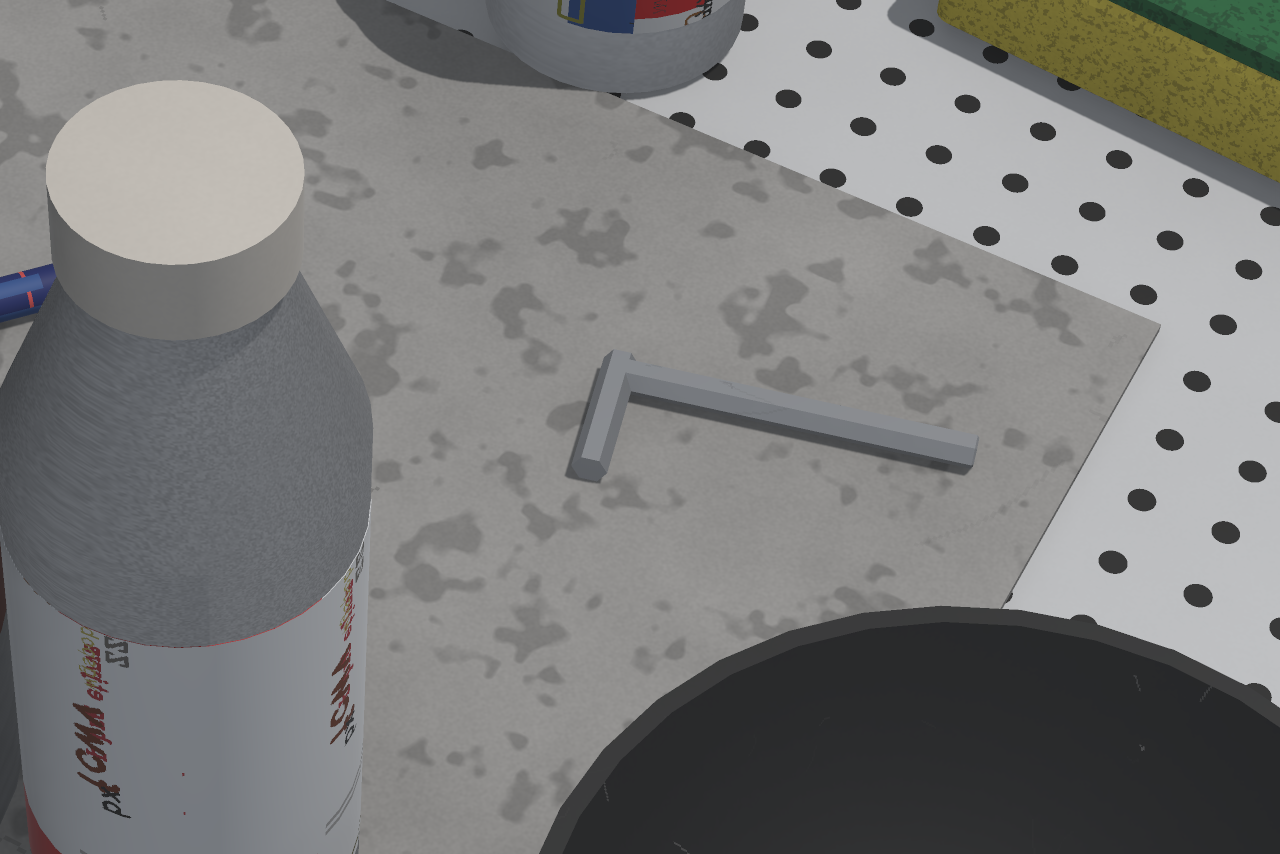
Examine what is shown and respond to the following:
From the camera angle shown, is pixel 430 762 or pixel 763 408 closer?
pixel 430 762

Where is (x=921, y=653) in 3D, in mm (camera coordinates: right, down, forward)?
(42, 34, 516)

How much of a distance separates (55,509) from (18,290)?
16.5 centimetres

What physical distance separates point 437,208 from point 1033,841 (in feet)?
0.544

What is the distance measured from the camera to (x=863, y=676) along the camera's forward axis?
516 mm

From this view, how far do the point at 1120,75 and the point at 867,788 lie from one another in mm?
177

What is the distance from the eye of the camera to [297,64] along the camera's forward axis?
2.082ft

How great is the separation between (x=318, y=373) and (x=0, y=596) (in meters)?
0.090

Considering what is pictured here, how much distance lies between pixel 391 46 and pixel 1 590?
0.583ft

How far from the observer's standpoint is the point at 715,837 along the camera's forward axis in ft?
1.673

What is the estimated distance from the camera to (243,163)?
0.408m

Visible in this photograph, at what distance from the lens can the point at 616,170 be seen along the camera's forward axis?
2.047 ft

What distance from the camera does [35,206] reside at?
607 millimetres

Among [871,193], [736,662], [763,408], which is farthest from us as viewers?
[871,193]

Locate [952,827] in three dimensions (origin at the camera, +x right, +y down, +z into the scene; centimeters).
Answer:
(4.7, 6.0, 52.3)

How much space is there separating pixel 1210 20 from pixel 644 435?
13.0 cm

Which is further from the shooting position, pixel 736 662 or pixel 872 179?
pixel 872 179

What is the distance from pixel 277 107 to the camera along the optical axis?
62.7 centimetres

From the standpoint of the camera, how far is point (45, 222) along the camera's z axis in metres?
0.605

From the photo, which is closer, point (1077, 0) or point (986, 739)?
point (986, 739)

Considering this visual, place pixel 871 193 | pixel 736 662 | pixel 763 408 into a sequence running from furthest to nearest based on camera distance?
pixel 871 193 > pixel 763 408 > pixel 736 662

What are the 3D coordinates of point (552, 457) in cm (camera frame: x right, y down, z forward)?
(-1.5, 0.5, 58.0)

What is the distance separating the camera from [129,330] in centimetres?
40.6
